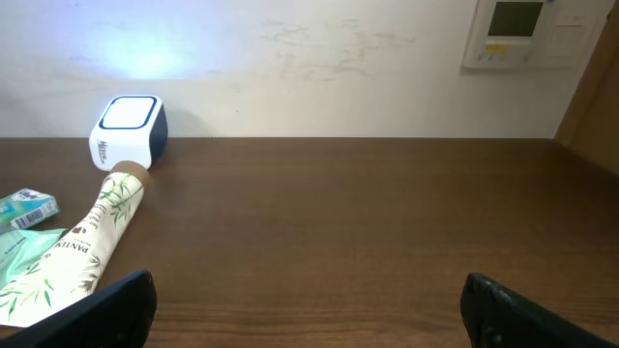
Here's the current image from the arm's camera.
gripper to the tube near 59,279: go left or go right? Left.
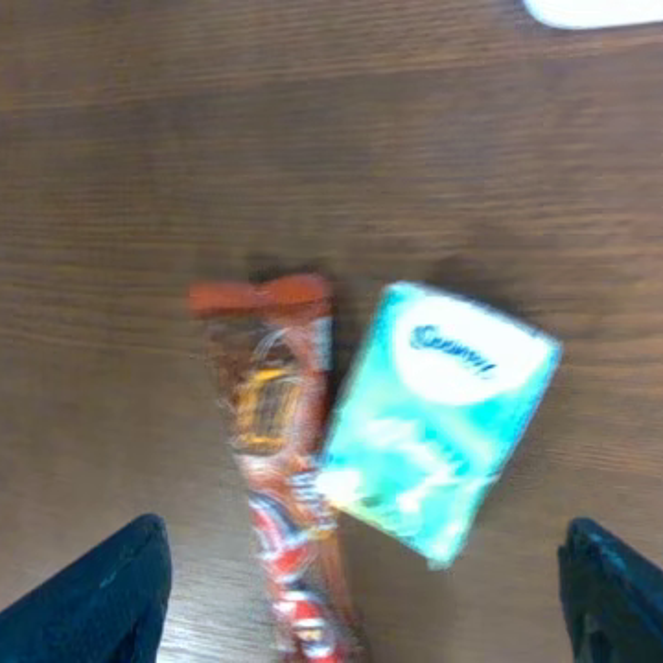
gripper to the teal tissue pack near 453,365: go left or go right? Right.
